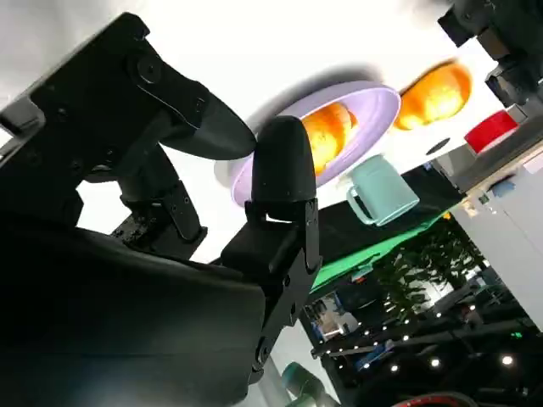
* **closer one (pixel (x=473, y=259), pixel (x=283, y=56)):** pixel (x=283, y=56)
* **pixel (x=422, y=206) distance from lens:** 1131 mm
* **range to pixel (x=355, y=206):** 517 mm
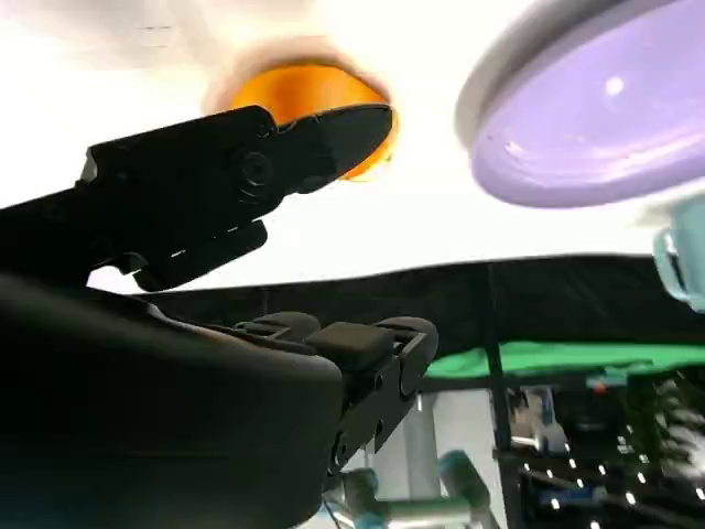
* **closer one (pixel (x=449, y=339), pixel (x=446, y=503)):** pixel (x=449, y=339)
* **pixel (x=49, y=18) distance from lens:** 182 mm
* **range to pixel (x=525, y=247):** 500 mm
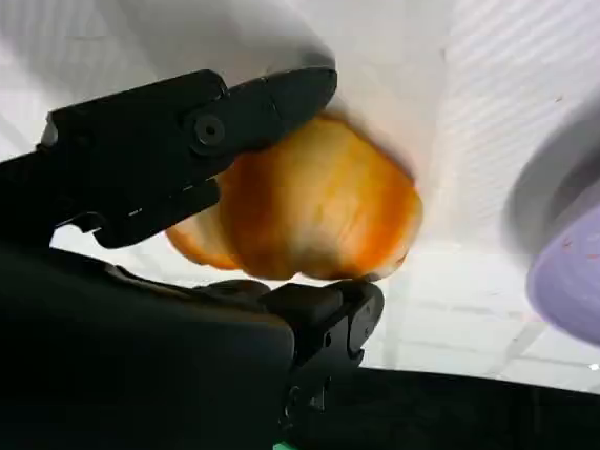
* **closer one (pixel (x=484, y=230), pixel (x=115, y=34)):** pixel (x=115, y=34)
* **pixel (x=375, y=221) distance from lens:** 135 mm
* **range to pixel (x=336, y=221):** 130 mm
